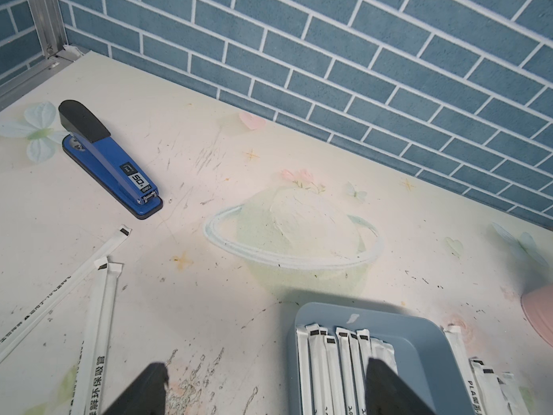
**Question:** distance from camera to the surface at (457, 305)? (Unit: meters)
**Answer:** Looks like 0.403 m.

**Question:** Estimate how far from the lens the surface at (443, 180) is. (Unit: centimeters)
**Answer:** About 62.0 cm.

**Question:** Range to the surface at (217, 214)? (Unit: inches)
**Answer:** Around 14.0 in.

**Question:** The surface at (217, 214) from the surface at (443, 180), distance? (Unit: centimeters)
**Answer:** About 52.8 cm, straight-line.

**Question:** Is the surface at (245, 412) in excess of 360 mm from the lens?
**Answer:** no

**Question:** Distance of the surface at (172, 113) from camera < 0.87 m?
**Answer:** yes

